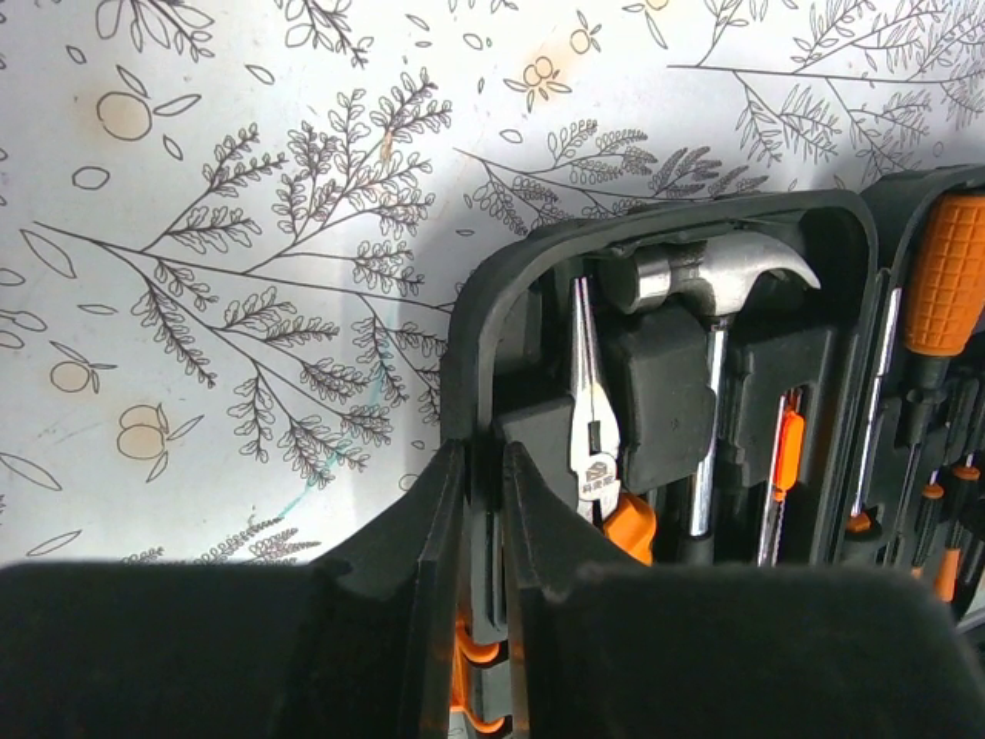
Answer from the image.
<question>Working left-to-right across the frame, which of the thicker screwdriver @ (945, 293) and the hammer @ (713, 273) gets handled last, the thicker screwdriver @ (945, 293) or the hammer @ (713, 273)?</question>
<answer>the thicker screwdriver</answer>
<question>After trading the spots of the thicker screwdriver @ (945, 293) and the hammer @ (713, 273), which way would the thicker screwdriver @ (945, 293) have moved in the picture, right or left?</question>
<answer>left</answer>
